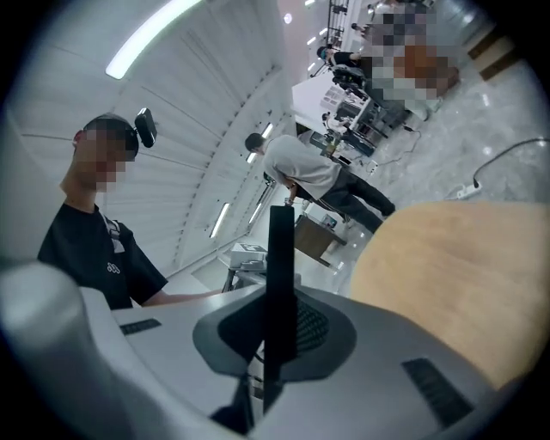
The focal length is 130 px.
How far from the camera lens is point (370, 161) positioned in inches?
90.86

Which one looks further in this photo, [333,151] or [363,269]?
[333,151]

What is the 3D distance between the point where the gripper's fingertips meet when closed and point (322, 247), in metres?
1.736

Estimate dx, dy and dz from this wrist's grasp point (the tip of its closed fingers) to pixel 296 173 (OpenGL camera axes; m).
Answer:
(0.160, 0.428, -0.882)

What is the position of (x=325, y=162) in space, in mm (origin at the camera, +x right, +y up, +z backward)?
(393, 466, -963)

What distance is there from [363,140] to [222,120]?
3.121 meters

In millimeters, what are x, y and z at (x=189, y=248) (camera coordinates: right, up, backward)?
(-2403, -785, -3138)

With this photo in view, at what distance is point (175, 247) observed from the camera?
2.657m

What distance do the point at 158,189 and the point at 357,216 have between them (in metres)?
2.677

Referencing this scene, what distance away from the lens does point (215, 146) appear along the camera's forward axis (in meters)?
2.248

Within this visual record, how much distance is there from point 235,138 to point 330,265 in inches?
119.26

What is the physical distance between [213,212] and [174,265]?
1777 mm

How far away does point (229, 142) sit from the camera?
232.3cm

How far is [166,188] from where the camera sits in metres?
1.770

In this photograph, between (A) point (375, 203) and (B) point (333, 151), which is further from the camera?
(B) point (333, 151)

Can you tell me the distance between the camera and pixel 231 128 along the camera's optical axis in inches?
88.49

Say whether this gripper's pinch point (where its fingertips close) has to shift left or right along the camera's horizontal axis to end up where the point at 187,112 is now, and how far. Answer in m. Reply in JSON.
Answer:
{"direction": "left", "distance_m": 1.282}

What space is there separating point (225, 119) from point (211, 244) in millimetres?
3795

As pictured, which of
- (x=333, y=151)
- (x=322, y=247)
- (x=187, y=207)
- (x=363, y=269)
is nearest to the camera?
(x=363, y=269)

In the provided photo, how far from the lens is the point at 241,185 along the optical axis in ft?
13.558

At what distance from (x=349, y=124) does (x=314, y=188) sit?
312.1 cm

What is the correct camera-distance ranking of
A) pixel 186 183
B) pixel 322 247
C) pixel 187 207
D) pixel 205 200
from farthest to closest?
1. pixel 205 200
2. pixel 187 207
3. pixel 186 183
4. pixel 322 247

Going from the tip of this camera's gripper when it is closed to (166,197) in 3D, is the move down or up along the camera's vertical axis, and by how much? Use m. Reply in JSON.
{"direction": "up", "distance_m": 0.459}

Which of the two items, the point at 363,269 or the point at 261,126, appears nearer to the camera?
the point at 363,269

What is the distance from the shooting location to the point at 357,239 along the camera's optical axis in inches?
54.91

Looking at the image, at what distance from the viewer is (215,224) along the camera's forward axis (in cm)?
339.1

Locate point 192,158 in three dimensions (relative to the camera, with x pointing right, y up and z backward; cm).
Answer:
(-148.8, 109.9, -194.1)
